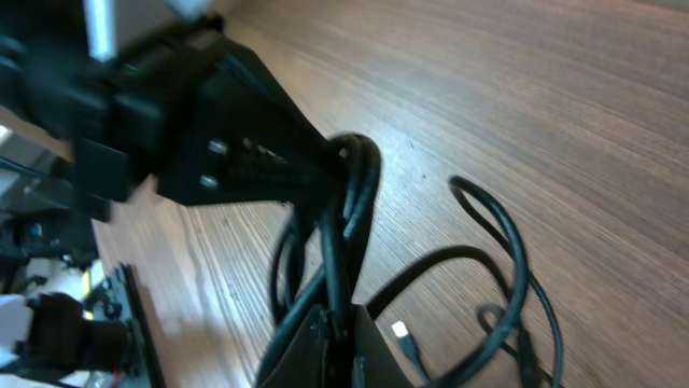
(1) What distance separates the point at <348, 73> from the camera? Answer in inches.
Solution: 21.7 in.
(2) Which is nearer in depth, the point at <481, 77> or the point at <671, 69>?
Solution: The point at <671, 69>.
(3) If I'm looking through this camera, how far away is the point at <647, 197>? Answer in inches.
Solution: 12.2 in.
(4) Say the depth of the point at <179, 172>. Answer in inches.
Solution: 5.8 in.
(5) The point at <121, 156> is how far from the camera? Answer in inches.
Solution: 4.7 in.
(6) distance camera the point at <411, 193>
Answer in inches.
Solution: 16.3 in.
